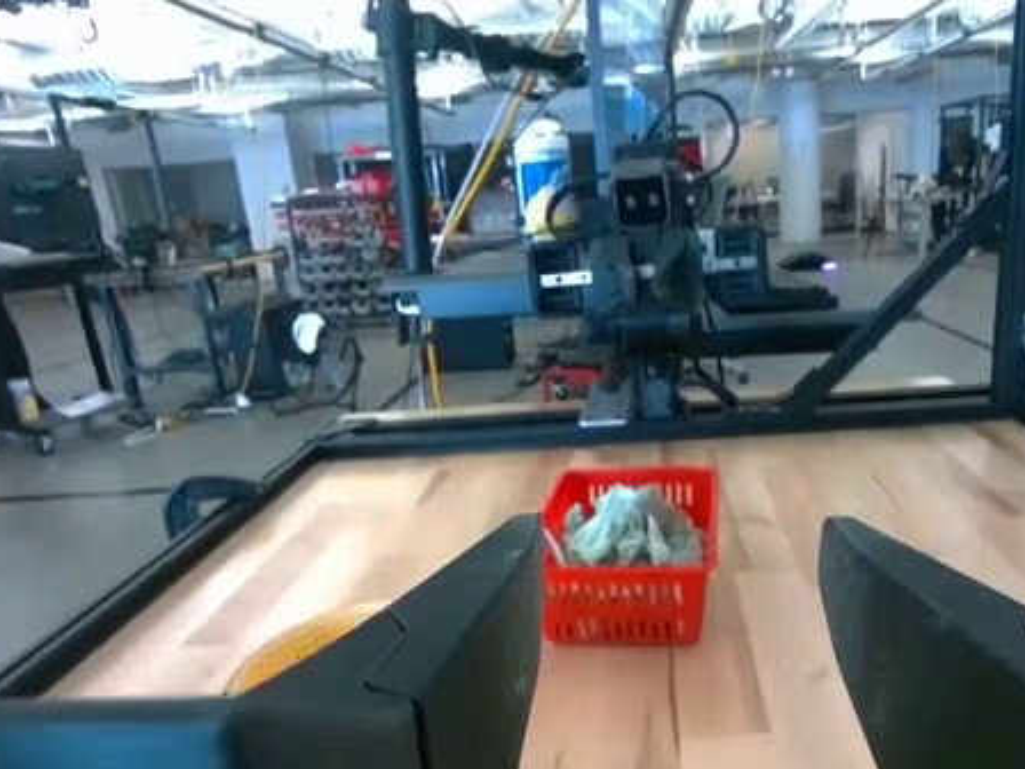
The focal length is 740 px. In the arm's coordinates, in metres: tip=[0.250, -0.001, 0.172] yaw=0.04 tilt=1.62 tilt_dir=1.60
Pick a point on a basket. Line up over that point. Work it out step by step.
Basket: pixel (628, 600)
Spot straight below the gripper: below the image
Gap right in the image ≈ -0.014 m
Gap up in the image ≈ 0.212 m
Image right, in the arm's axes = (cos(yaw), sin(yaw)) = (cos(0.04), sin(0.04)) = (0.999, 0.040)
Image up, in the arm's axes = (-sin(yaw), cos(yaw)) = (-0.040, 0.999)
Move = gap right * image right + gap up * image up = -0.014 * (0.999, 0.040) + 0.212 * (-0.040, 0.999) = (-0.022, 0.211) m
New position = tip + move = (0.250, -0.001) + (-0.022, 0.211) = (0.228, 0.210) m
Distance to move = sqrt((-0.022)^2 + 0.211^2) = 0.212 m
Lined up already (within 0.02 m)? 0.212 >= 0.02, so no
